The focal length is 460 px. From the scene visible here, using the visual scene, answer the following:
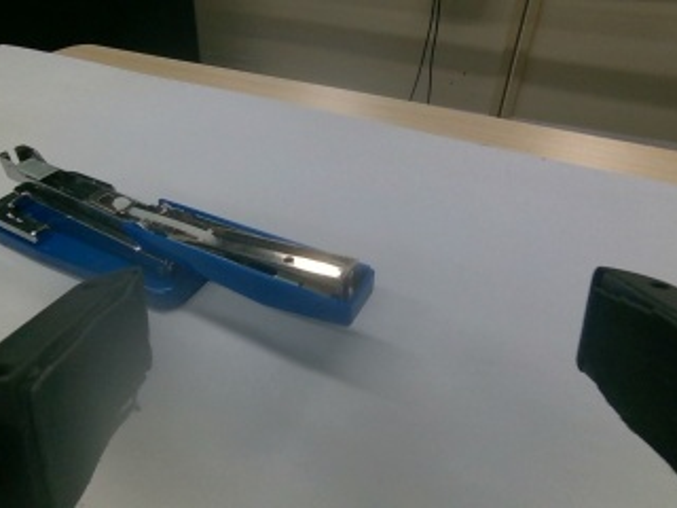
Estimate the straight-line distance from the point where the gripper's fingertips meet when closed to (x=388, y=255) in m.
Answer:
0.126

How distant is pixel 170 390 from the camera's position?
17.4 centimetres

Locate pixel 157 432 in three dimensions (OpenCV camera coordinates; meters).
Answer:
(-0.065, 0.064, 0.161)

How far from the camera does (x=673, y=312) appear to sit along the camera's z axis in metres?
0.075

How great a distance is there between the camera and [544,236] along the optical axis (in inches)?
9.83

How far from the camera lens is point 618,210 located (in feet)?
0.880

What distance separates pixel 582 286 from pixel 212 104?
30.9cm

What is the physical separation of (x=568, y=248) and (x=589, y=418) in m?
0.100

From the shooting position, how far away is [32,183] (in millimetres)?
233

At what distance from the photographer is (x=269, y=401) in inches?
6.78

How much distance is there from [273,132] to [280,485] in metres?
0.260

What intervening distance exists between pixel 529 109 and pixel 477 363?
4.429ft

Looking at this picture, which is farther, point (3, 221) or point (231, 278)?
point (3, 221)

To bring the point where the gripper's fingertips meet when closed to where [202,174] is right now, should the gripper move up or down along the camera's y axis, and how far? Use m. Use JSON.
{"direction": "up", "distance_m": 0.058}

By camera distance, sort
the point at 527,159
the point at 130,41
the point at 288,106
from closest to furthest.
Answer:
1. the point at 527,159
2. the point at 288,106
3. the point at 130,41

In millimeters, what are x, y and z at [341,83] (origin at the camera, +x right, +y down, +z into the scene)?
(9, -549, 1481)

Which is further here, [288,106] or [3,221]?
[288,106]

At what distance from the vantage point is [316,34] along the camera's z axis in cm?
141.6

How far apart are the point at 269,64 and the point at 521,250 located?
1.473 meters

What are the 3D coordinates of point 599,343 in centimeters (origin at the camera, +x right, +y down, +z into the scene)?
(4.9, 1.7, 8.7)

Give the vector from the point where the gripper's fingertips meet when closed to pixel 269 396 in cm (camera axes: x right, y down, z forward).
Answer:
(-3.1, 4.8, 6.1)

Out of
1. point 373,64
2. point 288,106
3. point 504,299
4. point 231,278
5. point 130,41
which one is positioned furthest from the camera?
point 373,64

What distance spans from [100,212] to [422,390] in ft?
0.547

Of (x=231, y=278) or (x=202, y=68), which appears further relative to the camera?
(x=202, y=68)

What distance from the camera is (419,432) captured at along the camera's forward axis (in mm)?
164

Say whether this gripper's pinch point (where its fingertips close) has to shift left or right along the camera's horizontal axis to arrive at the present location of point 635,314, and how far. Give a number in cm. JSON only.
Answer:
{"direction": "right", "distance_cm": 4.6}

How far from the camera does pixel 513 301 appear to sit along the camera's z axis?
213 millimetres
